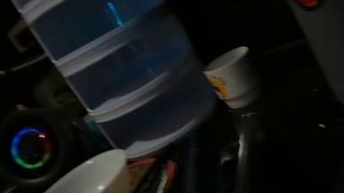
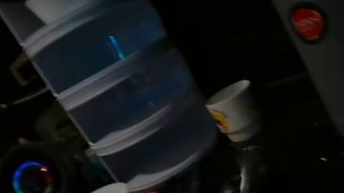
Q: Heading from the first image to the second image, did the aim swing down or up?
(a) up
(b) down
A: a
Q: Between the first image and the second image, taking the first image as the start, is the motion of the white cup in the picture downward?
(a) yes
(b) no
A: a
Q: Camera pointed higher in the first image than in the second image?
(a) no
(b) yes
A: a
